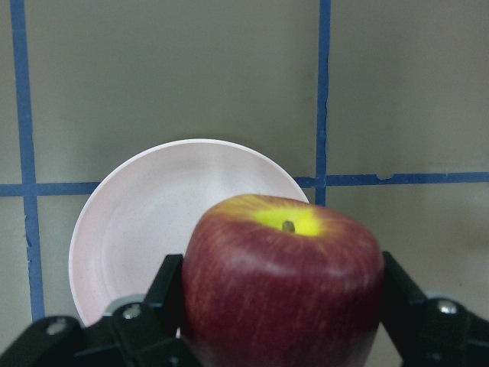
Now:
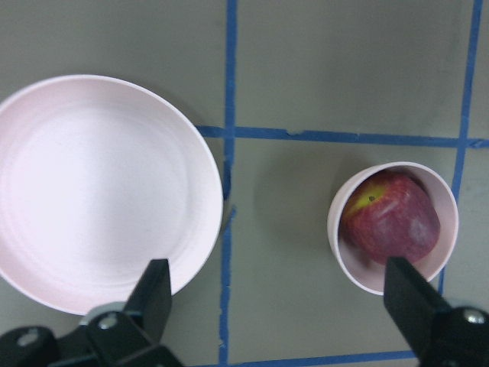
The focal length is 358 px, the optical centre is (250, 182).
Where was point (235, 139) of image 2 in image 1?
[327, 188]
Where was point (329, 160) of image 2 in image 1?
[419, 202]
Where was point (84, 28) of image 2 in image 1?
[181, 89]
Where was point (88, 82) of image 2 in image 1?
[192, 145]
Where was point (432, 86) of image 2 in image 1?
out of view
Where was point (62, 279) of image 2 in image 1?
hidden
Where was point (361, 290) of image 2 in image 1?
hidden
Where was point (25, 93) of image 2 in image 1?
[133, 160]
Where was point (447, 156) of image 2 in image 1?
out of view
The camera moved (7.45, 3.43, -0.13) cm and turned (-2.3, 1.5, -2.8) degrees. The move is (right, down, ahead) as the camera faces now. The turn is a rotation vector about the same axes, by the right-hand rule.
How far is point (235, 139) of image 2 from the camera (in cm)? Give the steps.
In image 1: (327, 188)
Lens distortion: small
Without the rotation = (327, 188) rotated by (2.3, -1.5, 2.8) degrees = (317, 177)
Disparity in x = 317 − 235 = 82 px
Pixels from centre = 317 − 250 = 67 px
Depth = (focal length × move right − pixels from centre × move ahead) ÷ disparity = (358 × 7.45 − 67 × (-0.13)) ÷ 82 = (2667.1 − (-8.71)) ÷ 82 = 2675.81 ÷ 82 = 32.6 cm
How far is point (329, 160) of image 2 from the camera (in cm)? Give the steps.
In image 1: (419, 202)
Lens distortion: small
Without the rotation = (419, 202) rotated by (2.3, -1.5, 2.8) degrees = (407, 195)
Disparity in x = 407 − 329 = 78 px
Pixels from centre = 407 − 250 = 157 px
Depth = (focal length × move right − pixels from centre × move ahead) ÷ disparity = (358 × 7.45 − 157 × (-0.13)) ÷ 78 = (2667.1 − (-20.41)) ÷ 78 = 2687.51 ÷ 78 = 34.5 cm
